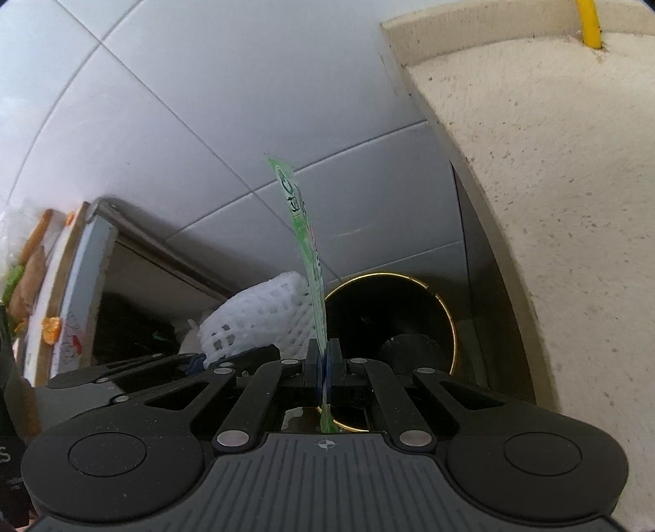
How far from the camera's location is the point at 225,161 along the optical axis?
30.4 cm

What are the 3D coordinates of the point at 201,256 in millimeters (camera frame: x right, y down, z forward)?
(-193, -16, 445)

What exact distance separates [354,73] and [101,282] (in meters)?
0.333

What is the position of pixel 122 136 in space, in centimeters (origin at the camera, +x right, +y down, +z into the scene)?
(-21.3, -13.8, 25.0)

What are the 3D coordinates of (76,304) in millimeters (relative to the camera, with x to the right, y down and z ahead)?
(-255, 36, 235)

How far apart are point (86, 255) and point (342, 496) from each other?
13.95 inches

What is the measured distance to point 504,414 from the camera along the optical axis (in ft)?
0.192

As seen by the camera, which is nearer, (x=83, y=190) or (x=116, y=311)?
(x=83, y=190)

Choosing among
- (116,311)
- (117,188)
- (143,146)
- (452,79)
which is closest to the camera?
(452,79)

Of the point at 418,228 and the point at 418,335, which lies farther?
the point at 418,335

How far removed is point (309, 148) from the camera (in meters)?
0.301

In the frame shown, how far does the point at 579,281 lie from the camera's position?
0.094 metres

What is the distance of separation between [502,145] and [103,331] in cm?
63.5

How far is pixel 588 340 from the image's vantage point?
0.273ft

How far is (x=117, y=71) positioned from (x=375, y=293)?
1.500 ft

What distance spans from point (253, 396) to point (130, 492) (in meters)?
0.042

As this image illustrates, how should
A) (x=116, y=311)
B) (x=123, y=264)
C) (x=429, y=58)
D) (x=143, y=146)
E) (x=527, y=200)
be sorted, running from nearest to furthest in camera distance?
(x=527, y=200), (x=429, y=58), (x=143, y=146), (x=123, y=264), (x=116, y=311)

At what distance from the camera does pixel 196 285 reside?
448 millimetres

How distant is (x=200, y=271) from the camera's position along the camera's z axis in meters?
0.452

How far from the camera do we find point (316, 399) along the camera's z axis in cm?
9.1

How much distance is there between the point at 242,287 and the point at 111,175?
306mm

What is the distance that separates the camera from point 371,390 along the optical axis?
3.19 inches

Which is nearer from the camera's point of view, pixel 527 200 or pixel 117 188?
pixel 527 200
